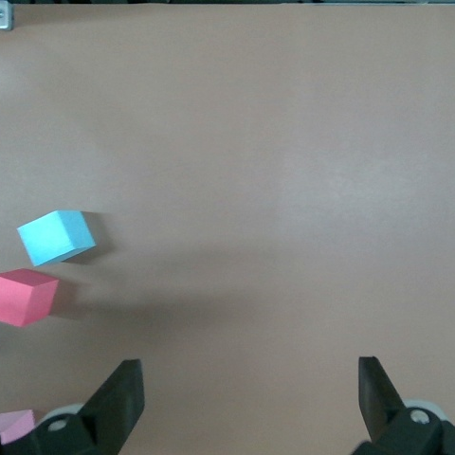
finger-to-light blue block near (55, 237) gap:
17.6 inches.
